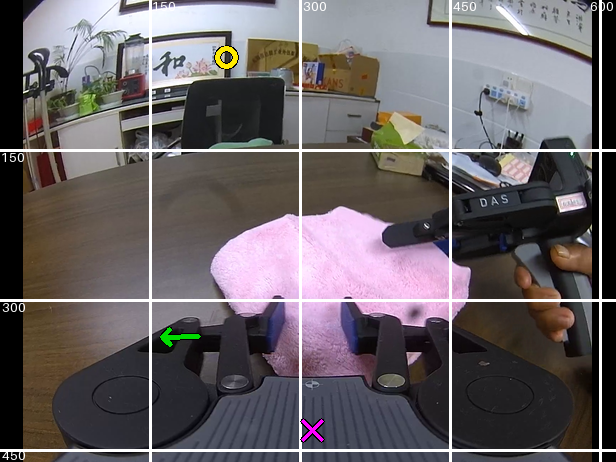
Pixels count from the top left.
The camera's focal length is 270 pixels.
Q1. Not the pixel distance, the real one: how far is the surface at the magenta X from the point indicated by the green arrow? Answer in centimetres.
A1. around 6.2 centimeters

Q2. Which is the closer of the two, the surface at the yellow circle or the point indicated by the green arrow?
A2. the point indicated by the green arrow

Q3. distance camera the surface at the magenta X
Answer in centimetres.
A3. around 4.8 centimeters

